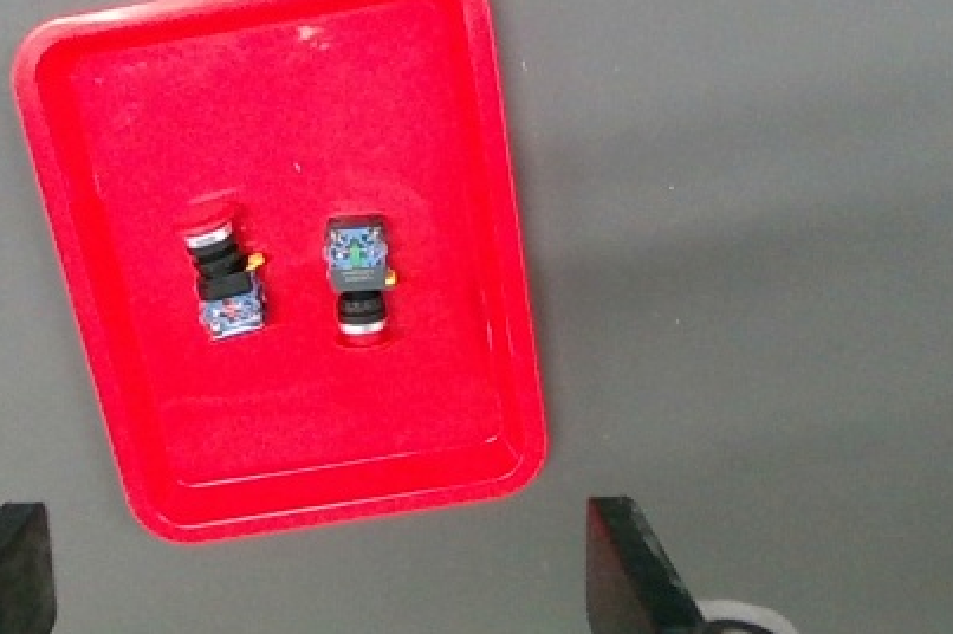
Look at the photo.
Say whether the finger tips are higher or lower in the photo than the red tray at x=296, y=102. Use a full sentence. In the photo, the finger tips appear lower than the red tray at x=296, y=102.
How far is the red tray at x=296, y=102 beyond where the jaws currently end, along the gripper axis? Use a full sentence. Counting only the direction the gripper points, the red tray is ahead of the jaw tips by 37.6 cm.
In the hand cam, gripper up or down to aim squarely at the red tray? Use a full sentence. Going by the hand-eye camera, the hand must shift toward the red tray up.
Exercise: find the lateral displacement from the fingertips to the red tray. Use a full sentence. Seen from the wrist camera, the red tray is offset from the fingertips by 3.9 cm left.
